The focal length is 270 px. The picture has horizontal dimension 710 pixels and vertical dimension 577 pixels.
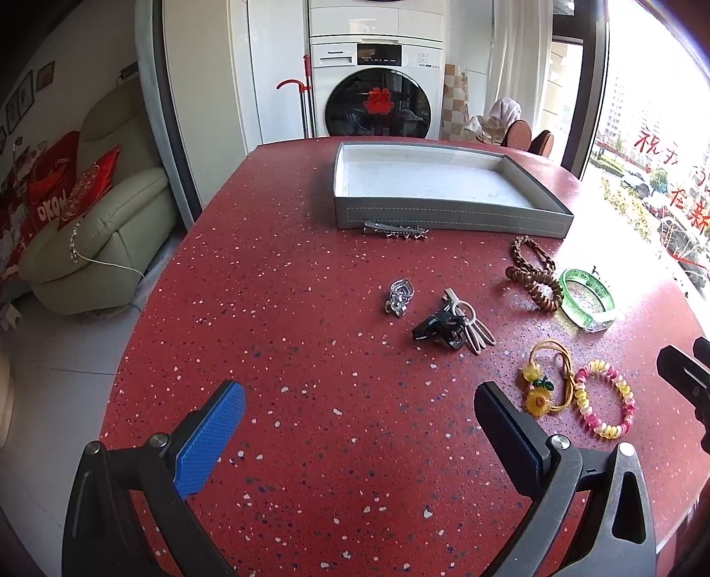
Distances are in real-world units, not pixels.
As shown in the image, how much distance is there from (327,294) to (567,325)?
207 mm

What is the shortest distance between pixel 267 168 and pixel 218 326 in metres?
0.33

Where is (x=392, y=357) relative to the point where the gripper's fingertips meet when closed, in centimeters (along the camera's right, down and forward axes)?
(2.3, 0.1, 4.4)

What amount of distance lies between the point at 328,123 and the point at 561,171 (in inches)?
39.22

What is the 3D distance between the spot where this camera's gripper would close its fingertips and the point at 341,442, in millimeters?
44

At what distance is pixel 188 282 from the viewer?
0.754ft

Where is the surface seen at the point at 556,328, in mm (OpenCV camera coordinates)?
(165, 21, 184)

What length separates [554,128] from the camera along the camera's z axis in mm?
1043

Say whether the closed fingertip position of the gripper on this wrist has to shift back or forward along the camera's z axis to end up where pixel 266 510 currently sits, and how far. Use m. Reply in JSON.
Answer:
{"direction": "back", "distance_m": 0.020}

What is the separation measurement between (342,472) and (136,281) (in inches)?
42.75

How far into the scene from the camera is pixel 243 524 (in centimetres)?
10.3

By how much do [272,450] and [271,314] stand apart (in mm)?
102

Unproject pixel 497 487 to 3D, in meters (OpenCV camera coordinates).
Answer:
(0.078, 0.103, 0.113)

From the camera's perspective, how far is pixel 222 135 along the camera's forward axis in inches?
30.96

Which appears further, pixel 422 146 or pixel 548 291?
pixel 422 146

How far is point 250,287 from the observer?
8.70 inches

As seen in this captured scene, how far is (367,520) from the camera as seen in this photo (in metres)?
0.11

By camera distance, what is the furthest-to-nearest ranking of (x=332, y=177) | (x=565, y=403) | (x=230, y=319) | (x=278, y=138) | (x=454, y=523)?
(x=278, y=138) > (x=332, y=177) > (x=230, y=319) > (x=565, y=403) > (x=454, y=523)

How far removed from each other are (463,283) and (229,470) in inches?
8.64

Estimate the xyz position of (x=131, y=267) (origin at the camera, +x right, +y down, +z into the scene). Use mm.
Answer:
(-821, -129, 736)

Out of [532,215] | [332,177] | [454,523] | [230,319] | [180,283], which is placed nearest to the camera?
[454,523]

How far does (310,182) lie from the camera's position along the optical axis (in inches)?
13.97

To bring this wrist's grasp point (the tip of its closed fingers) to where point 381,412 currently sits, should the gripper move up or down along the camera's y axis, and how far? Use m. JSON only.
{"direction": "down", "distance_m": 0.029}

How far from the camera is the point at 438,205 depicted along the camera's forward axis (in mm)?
247

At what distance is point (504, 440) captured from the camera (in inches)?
3.09

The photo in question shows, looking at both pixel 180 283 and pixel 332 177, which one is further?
pixel 332 177
